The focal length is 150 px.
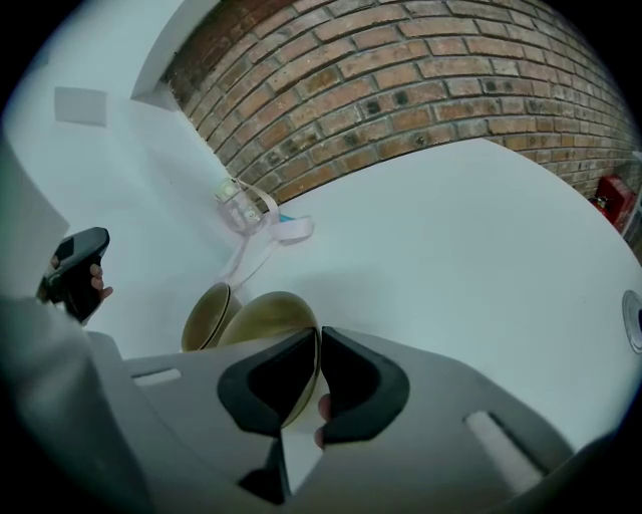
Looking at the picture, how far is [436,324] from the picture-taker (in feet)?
0.344

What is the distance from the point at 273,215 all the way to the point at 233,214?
122mm

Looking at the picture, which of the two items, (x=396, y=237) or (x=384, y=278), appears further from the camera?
(x=396, y=237)

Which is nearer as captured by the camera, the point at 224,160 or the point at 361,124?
the point at 361,124

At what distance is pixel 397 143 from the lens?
1.094ft

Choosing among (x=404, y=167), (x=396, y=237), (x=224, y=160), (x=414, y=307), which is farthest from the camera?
(x=224, y=160)

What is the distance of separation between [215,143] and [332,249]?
1.847 feet

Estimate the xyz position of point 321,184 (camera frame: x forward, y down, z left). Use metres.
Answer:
(0.466, -0.229, -0.003)

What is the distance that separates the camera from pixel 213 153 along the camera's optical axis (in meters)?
0.417

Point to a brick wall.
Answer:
(420, 79)

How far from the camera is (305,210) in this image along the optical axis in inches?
15.24

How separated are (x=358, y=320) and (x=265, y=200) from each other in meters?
0.472

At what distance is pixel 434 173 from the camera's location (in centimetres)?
23.7

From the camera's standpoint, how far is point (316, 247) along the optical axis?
253mm

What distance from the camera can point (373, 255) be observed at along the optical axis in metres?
0.187

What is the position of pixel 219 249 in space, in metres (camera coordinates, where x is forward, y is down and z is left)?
(0.488, -0.018, 0.367)

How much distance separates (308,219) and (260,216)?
260 millimetres

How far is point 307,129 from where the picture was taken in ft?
1.146
